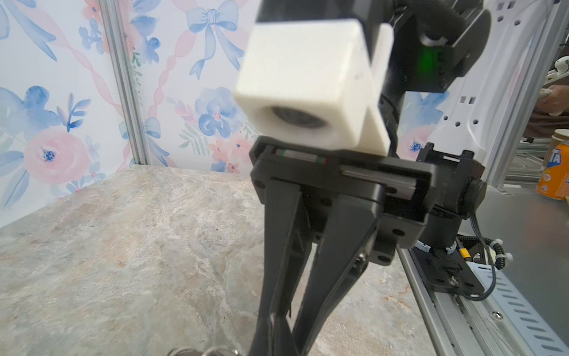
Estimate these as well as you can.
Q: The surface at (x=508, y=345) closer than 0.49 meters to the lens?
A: yep
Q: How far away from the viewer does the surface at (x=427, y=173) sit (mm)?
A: approximately 120 millimeters
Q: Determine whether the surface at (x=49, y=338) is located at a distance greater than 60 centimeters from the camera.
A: nope
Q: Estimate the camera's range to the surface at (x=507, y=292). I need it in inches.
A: approximately 13.4 inches
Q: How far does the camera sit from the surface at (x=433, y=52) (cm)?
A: approximately 18.1 centimeters
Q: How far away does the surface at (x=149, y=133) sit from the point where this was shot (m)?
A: approximately 0.779 meters
